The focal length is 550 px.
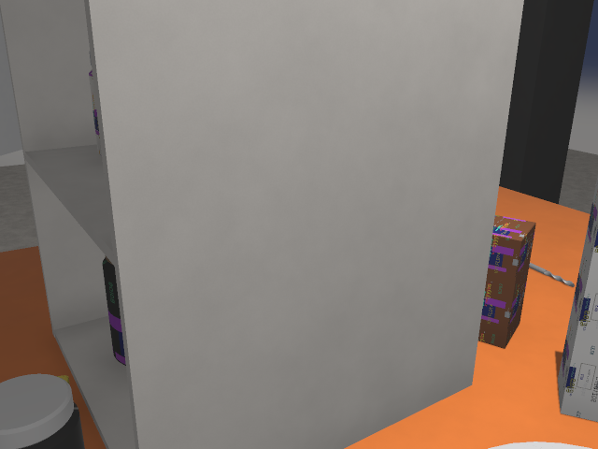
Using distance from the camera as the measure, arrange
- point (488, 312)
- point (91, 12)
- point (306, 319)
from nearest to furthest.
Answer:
1. point (91, 12)
2. point (306, 319)
3. point (488, 312)

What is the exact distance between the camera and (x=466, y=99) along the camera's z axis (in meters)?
0.41

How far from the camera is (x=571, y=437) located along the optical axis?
46.6 centimetres

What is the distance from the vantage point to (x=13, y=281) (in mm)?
740

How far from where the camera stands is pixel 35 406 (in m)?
0.35

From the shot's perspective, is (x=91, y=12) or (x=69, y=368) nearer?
(x=91, y=12)

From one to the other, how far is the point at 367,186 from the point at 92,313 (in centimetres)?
39.1

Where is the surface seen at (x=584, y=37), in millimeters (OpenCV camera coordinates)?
(1136, -742, 2197)

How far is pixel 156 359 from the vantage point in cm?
32.9

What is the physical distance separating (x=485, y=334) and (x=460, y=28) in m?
0.34

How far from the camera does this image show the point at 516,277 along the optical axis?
1.850 feet

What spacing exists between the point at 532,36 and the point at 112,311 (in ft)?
6.81

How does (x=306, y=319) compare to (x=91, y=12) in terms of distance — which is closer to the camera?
(x=91, y=12)

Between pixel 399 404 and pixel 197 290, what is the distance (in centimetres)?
23.7

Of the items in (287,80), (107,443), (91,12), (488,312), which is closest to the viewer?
(91,12)

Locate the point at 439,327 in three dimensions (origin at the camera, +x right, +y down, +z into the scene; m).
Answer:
(0.121, 0.089, 0.477)

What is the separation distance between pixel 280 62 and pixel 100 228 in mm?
148

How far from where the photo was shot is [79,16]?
53.2 centimetres

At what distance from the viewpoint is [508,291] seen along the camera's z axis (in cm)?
57.1

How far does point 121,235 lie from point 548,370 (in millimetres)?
455

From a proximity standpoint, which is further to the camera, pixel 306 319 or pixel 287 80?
pixel 306 319

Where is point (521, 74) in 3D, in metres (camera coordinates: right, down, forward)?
(0.878, -0.591, 2.179)

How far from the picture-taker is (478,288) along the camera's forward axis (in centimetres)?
49.2
